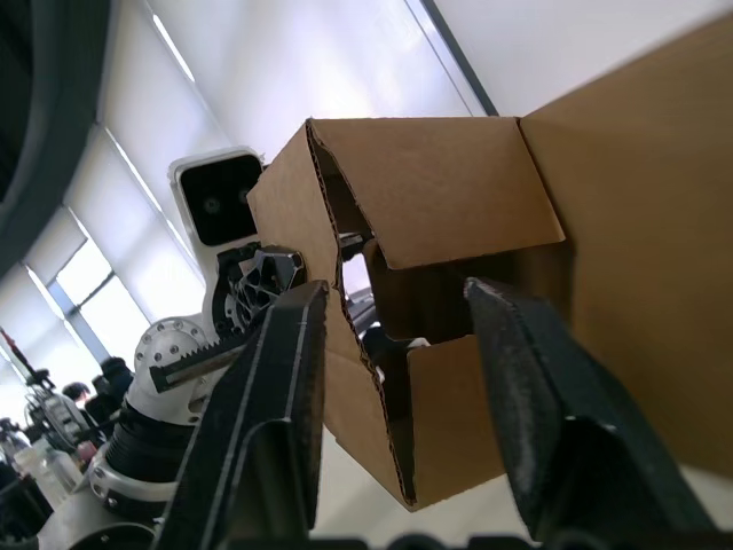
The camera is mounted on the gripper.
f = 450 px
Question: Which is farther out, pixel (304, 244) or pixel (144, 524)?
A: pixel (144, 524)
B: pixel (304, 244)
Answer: A: pixel (144, 524)

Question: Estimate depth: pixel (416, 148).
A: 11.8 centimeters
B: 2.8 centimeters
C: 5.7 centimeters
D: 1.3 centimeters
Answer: A: 11.8 centimeters

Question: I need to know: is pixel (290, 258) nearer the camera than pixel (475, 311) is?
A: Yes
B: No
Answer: B: No

